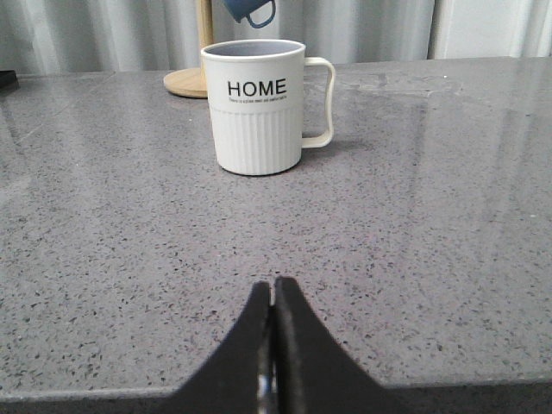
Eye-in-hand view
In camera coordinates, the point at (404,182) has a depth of 334 mm.
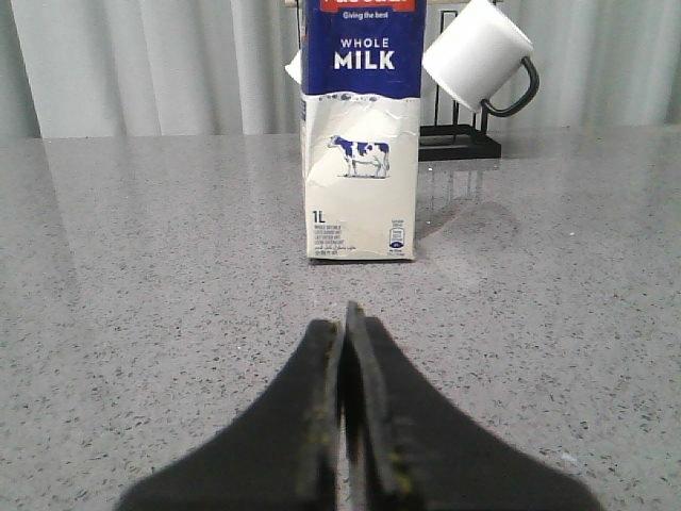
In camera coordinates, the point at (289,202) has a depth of 480 mm.
